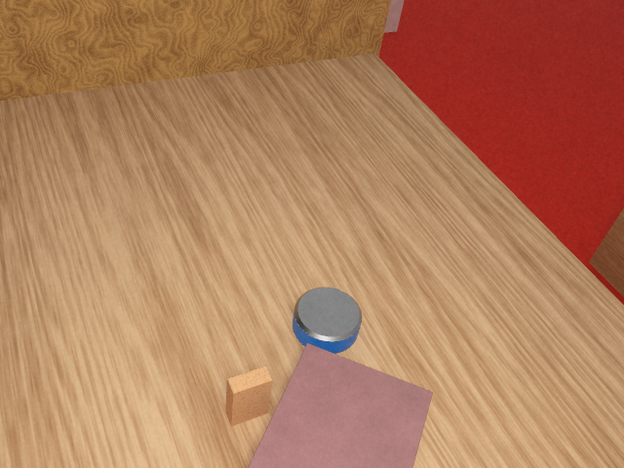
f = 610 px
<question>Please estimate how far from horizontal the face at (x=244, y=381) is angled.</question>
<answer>About 0 deg</answer>
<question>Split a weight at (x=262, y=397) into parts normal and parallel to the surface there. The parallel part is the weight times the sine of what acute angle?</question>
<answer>About 90 deg</answer>
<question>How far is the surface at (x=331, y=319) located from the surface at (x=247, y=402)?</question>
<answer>About 6.1 inches</answer>
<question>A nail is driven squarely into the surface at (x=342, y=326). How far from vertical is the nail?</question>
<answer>About 0 deg</answer>
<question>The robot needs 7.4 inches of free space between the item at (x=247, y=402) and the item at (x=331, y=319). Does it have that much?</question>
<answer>No</answer>
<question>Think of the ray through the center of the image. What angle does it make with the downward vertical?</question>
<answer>About 46 deg</answer>
